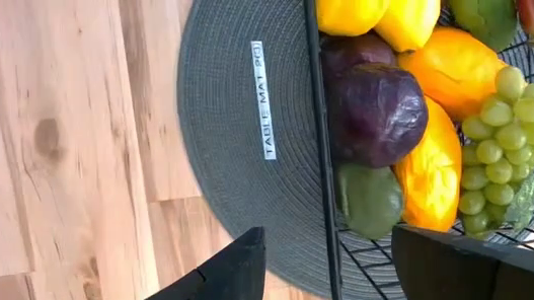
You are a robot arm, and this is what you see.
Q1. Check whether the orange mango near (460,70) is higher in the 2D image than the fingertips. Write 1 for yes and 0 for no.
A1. 1.

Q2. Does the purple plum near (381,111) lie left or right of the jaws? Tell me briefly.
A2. Hmm, right.

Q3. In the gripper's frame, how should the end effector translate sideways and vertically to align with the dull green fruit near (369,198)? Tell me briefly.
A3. The gripper should go 4.0 centimetres right and 4.0 centimetres down.

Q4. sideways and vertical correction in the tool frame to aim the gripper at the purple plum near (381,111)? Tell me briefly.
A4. It's 3.6 centimetres right and 2.7 centimetres up.

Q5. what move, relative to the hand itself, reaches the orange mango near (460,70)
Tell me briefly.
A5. Go 10.8 centimetres right, 4.9 centimetres up and 16.2 centimetres forward.

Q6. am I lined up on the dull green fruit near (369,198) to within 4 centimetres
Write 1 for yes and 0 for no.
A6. 0

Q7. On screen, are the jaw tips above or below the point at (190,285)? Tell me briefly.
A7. In the photo, the jaw tips are above the point at (190,285).

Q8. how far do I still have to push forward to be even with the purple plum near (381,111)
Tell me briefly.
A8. The purple plum near (381,111) is 9.8 centimetres ahead.

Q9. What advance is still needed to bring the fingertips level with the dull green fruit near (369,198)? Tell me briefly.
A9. 12.9 centimetres ahead.

